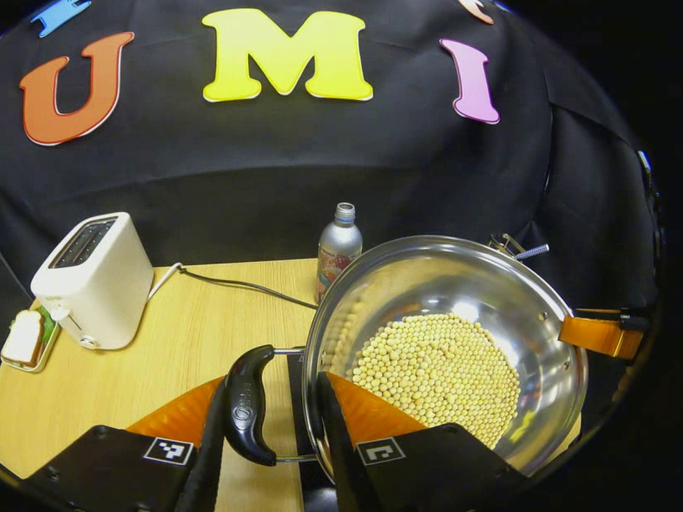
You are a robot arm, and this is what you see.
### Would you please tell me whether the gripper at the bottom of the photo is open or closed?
The gripper is open, with a gap between its two fingers.

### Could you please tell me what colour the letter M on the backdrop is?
Bright yellow

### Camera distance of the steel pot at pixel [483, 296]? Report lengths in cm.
About 25.2 centimeters.

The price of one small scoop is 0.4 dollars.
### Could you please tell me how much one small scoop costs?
One small scoop costs 0.4 dollars.

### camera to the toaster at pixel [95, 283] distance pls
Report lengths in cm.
About 22.0 centimeters.

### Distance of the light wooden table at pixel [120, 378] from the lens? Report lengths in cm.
About 23.0 centimeters.

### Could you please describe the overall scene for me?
A gripper reaches over a light wooden table towards a large metal pan holding many small, round, pale yellow pieces. A toaster, a bottle and what looks like a sandwich on a small tray are also on the table. Behind them hangs a dark cloth decorated with colourful letters.

